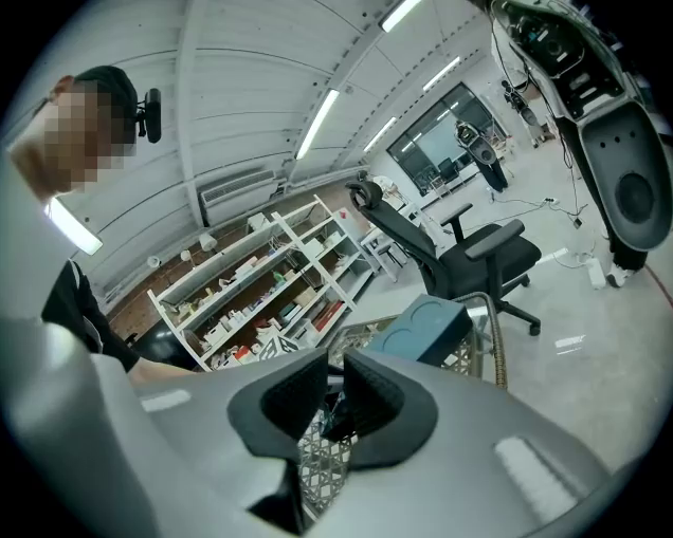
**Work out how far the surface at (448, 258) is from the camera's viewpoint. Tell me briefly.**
0.87 meters or so.

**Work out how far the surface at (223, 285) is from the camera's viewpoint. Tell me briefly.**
1.78 meters or so.

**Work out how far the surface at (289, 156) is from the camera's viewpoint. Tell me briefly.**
2.49 meters or so.

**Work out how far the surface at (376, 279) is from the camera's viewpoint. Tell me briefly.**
2.85 meters or so.

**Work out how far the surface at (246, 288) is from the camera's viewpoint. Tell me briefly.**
2.25 meters or so.

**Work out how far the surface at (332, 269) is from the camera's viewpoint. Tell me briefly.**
3.18 meters or so.

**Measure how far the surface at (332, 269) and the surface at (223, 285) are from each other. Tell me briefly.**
Roughly 1.96 meters in a straight line.

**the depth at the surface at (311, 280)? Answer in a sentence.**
It's about 2.83 meters away.

